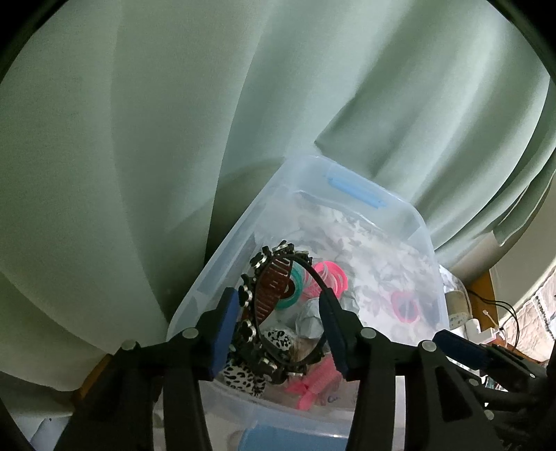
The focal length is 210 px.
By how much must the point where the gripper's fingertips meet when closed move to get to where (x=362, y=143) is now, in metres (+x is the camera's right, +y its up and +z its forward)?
(0.163, 0.213, 0.225)

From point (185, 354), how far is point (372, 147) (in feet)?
1.37

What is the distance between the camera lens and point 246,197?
0.39m

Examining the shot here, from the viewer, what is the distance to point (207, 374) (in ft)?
0.21

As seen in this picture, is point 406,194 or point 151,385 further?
point 406,194

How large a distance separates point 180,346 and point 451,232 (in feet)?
1.90

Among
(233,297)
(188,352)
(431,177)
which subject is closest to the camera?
(188,352)

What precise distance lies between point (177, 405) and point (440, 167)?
0.49m

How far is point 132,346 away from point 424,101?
1.448ft

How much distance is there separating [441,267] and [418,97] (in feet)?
1.58

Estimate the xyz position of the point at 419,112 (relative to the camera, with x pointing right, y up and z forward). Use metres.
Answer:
(0.243, 0.213, 0.257)

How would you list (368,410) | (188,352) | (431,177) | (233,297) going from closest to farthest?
(368,410) < (188,352) < (233,297) < (431,177)

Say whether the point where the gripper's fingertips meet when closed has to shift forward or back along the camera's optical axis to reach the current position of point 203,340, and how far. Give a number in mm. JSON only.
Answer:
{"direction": "back", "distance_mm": 56}

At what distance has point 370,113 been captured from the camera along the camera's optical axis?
0.31 meters

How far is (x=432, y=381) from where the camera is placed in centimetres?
4.4

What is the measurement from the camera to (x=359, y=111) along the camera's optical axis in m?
0.32

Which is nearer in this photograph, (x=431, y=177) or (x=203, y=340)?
(x=203, y=340)

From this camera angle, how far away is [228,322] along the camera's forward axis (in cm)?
9.5

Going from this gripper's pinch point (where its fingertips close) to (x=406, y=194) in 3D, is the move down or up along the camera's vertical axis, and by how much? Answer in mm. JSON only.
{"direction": "up", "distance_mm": 126}

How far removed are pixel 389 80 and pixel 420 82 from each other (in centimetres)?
5.4

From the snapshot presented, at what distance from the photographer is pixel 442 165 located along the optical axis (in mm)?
317

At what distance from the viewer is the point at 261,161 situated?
0.34 metres

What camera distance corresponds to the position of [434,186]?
1.199ft

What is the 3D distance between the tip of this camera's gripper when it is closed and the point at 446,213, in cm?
46.7

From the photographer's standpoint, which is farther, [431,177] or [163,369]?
[431,177]

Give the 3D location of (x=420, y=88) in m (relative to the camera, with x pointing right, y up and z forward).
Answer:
(0.235, 0.242, 0.225)

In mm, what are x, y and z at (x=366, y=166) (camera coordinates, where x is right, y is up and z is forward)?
(179, 140, 384)
